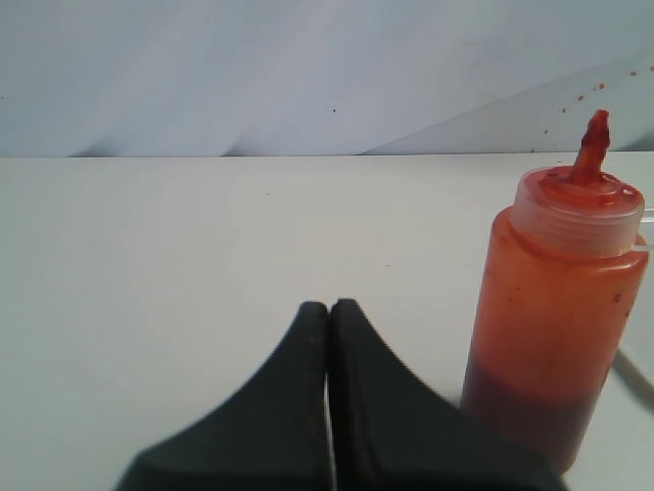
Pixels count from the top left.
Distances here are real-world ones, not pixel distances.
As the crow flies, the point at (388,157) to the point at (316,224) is 8.0 inches.
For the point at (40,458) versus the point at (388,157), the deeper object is the point at (388,157).
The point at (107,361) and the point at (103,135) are 15.7 inches apart.
